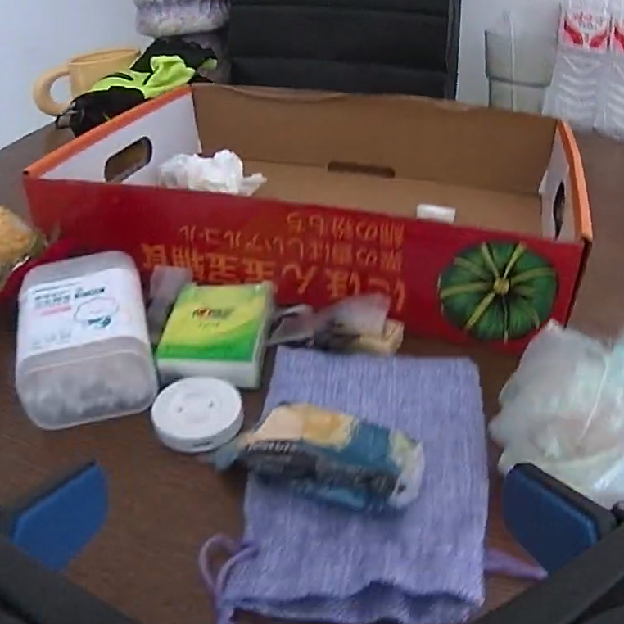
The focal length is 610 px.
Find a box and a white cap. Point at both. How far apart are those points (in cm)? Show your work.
Box: pixel (334, 229), depth ≈ 29.4 cm
White cap: pixel (197, 413), depth ≈ 26.2 cm
Gap across the image ≈ 10.5 cm
Depth gap = 29.4 − 26.2 = 3.2 cm
Straight-line distance = √(gap across the image² + depth gap²) = √(10.5² + 3.2²) = 11.0 cm
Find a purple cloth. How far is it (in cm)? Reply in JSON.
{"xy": [311, 562], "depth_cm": 20.0}
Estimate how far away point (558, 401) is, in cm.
20.5
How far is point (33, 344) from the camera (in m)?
0.252
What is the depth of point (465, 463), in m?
0.238
